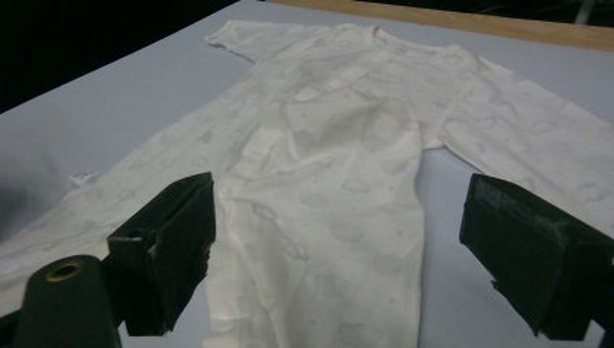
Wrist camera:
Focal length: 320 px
Depth to pixel x=339, y=52, please. Tell me briefly.
=> I'd estimate 386 mm.
Depth to pixel x=76, y=97, please. Tell me briefly.
=> I'd estimate 448 mm.
Depth to pixel x=32, y=226, please. Tell me briefly.
=> I'd estimate 273 mm.
Depth to pixel x=18, y=157, please. Tell me briefly.
=> I'd estimate 361 mm.
Depth to pixel x=572, y=326, please. Tell me briefly.
=> I'd estimate 66 mm.
